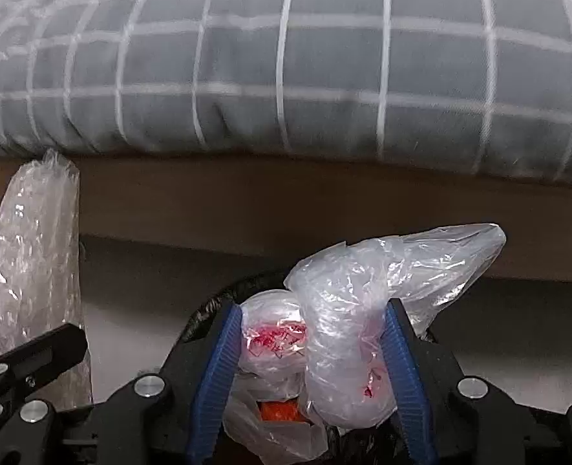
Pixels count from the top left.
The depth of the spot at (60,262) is 16.4 cm.
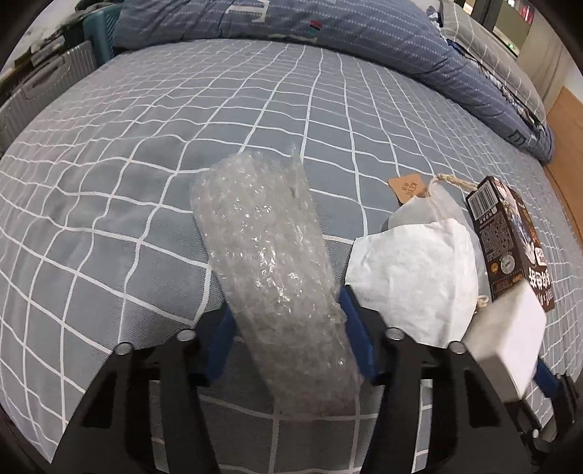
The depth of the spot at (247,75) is 28.6 cm.
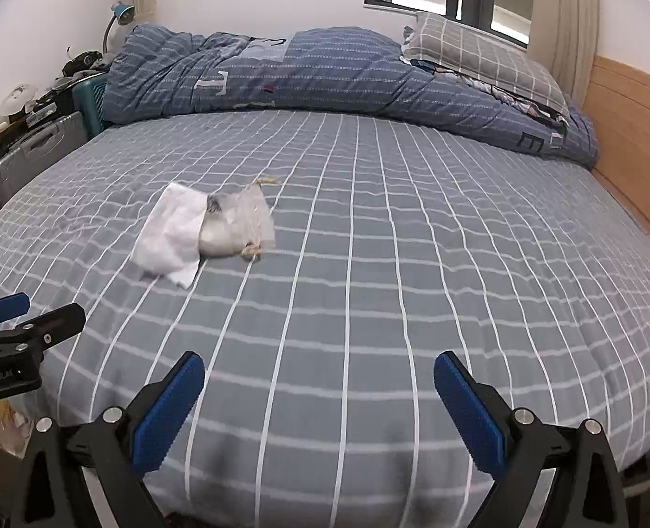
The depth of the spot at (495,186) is 49.4 cm.
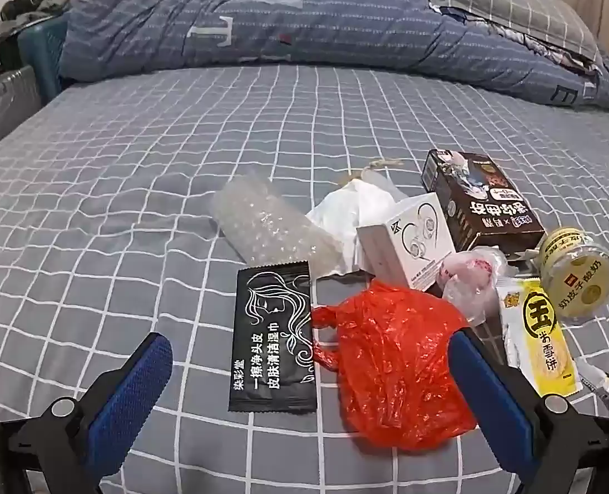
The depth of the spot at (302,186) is 40.8 cm.
